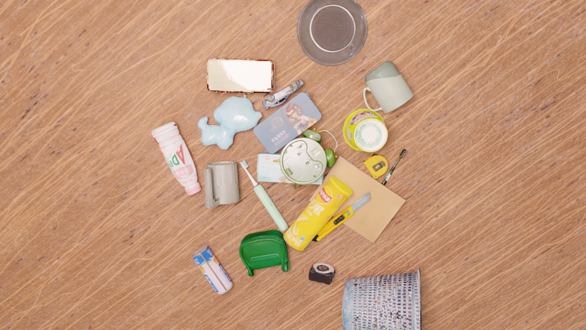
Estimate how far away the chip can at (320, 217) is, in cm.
111.1
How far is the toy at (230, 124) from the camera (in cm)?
109.3
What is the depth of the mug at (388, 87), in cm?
104.5
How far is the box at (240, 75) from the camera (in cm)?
105.7
